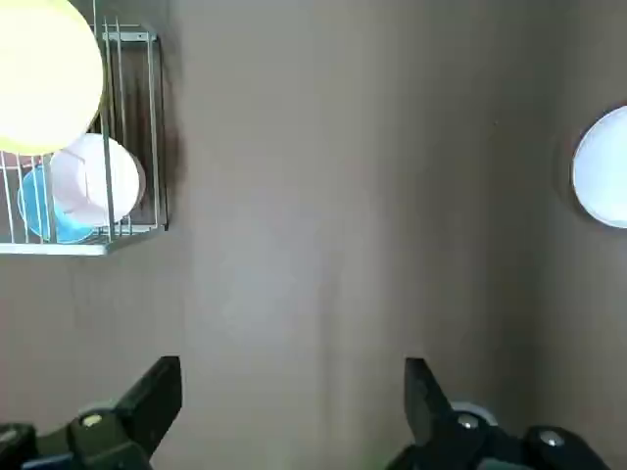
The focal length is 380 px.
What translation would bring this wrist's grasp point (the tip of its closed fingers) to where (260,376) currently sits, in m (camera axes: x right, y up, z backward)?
(-0.088, -0.187, -0.506)

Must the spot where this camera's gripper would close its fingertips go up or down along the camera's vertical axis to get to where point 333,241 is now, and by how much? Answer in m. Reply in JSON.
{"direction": "up", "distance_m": 0.049}

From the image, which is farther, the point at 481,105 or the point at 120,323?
the point at 120,323

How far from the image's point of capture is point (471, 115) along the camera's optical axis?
0.579m

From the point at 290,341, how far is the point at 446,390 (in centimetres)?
28.2

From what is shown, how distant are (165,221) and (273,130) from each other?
23.2cm

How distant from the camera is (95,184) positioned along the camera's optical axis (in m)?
0.532

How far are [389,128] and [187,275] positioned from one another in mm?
406

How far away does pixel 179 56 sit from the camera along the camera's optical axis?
1.914 feet

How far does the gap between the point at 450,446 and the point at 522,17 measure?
0.661 m

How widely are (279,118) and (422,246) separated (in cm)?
30.4

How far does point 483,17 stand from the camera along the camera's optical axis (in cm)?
55.7

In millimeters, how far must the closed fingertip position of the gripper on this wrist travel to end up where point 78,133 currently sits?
419

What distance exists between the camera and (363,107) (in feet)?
1.916

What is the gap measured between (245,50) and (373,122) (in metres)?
0.225

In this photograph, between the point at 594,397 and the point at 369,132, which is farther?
the point at 594,397

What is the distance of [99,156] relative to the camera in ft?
1.708

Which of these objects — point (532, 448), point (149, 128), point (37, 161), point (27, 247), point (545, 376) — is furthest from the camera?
point (545, 376)

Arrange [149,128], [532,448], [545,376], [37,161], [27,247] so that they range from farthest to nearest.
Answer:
[545,376]
[149,128]
[37,161]
[27,247]
[532,448]

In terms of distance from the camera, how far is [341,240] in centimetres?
61.8

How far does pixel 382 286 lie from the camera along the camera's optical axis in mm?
628

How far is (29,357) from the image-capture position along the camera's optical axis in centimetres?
67.4

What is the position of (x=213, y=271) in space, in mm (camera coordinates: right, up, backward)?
(-171, -52, -636)

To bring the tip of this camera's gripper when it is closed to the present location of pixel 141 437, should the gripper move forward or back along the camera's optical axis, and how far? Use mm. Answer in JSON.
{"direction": "back", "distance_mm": 46}

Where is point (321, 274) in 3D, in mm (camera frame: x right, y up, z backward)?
(11, -56, -629)

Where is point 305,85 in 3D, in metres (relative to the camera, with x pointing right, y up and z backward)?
(-0.015, 0.238, -0.583)

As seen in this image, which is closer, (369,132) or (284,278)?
(369,132)
